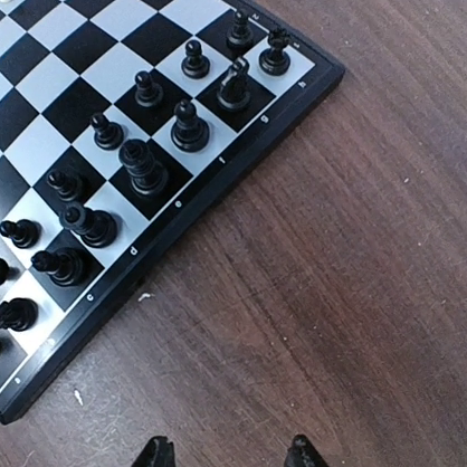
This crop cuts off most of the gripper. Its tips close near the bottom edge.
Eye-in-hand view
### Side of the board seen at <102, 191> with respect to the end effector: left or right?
Left

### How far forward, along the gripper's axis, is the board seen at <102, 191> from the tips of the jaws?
118 millimetres

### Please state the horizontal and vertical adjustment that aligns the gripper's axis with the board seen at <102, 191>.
63 millimetres to the left, 40 millimetres up

